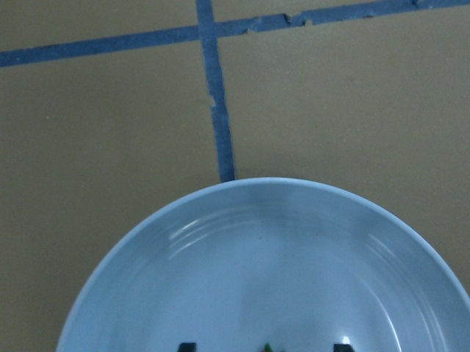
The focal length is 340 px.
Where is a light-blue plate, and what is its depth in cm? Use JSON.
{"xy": [258, 257], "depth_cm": 18.2}
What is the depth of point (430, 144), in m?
0.193
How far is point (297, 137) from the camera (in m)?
0.194
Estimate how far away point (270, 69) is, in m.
0.200
